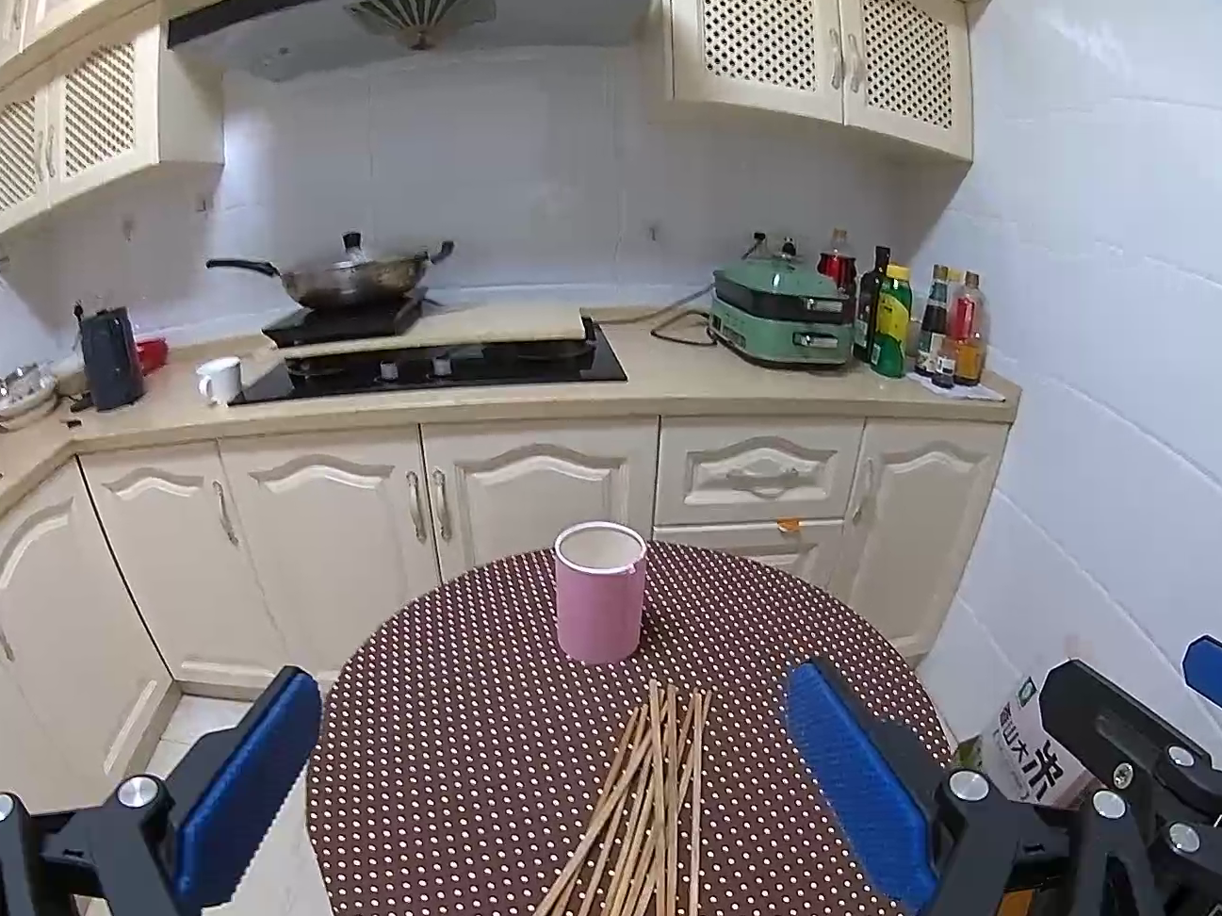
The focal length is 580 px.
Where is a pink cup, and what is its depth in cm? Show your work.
Position in the image: (600, 621)
Edges: (600, 521), (600, 663)
Size in pixels = 663 - 521 = 142 px
Real size: about 12.6 cm
Distance = focal length * real size / size in pixels = 580 * 12.6 / 142 = 51.5 cm
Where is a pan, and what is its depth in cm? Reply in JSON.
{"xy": [354, 281], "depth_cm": 98.3}
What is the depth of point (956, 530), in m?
1.05
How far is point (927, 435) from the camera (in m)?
0.94
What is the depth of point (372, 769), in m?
0.40
